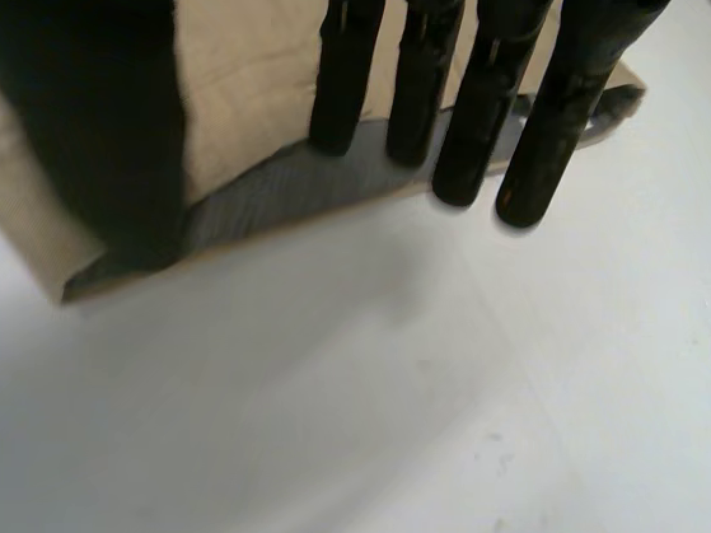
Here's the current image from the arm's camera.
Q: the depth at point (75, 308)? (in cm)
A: 16.2
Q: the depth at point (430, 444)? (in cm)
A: 20.2
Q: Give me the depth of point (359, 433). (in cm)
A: 19.0
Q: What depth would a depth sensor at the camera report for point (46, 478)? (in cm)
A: 14.6
